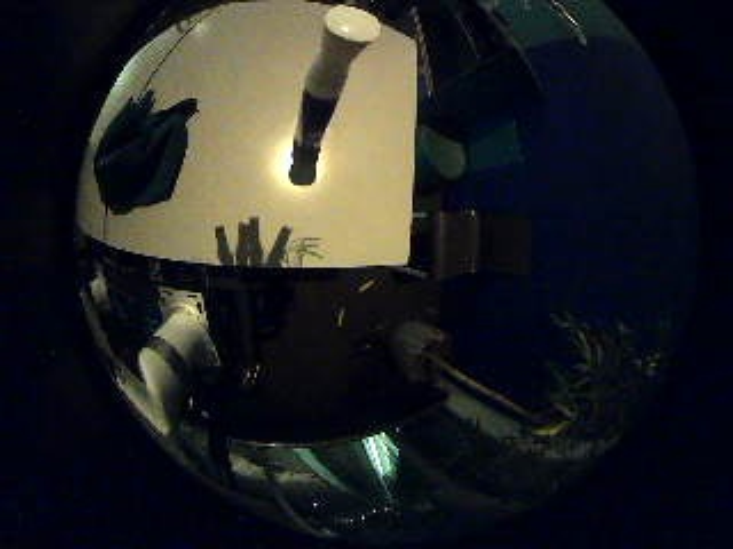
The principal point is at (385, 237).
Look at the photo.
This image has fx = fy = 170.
Depth comparison between the point at (289, 241) and the point at (491, 184): which is farther?
point at (491, 184)

Next, the distance between the point at (489, 266) and the point at (516, 216). In millimetres, please. No need to be exact.
407

Which is more close to camera, the point at (530, 261) or the point at (303, 355)?
point at (530, 261)

